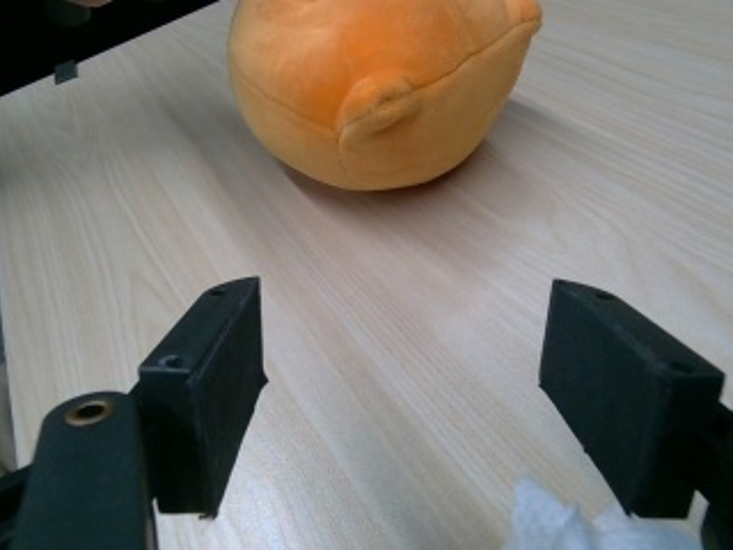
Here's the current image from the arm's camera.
depth at the plush located at [385, 79] (centimetres): 18.6
depth at the crumpled white tissue located at [560, 519] (centimetres): 14.3
depth at the surface at [653, 312] (centimetres): 18.5
depth at the surface at [708, 65] (centimetres): 28.1
depth at the surface at [585, 512] (centimetres): 14.5
depth at the surface at [697, 344] (centimetres): 17.3
